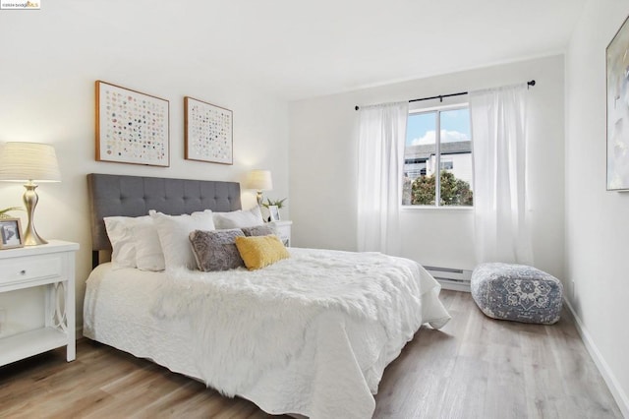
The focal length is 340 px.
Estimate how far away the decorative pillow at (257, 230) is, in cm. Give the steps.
Edges: (242, 231), (276, 228)
Actual size ≈ 29.2 cm
Size in the image = sqrt((276 - 242)^2 + (231 - 228)^2) = 34 px
Distance from the camera = focal length * actual size / size in the image = 340 * 29.2 / 34 = 292.0 cm
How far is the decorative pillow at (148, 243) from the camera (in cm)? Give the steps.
Edges: (146, 221), (150, 271)
Actual size ≈ 36.0 cm
Size in the image = sqrt((150 - 146)^2 + (271 - 221)^2) = 50 px
Distance from the camera = focal length * actual size / size in the image = 340 * 36.0 / 50 = 244.8 cm
